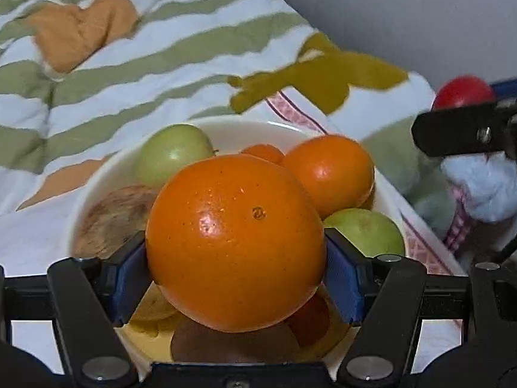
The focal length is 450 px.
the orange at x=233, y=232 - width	5.3cm.
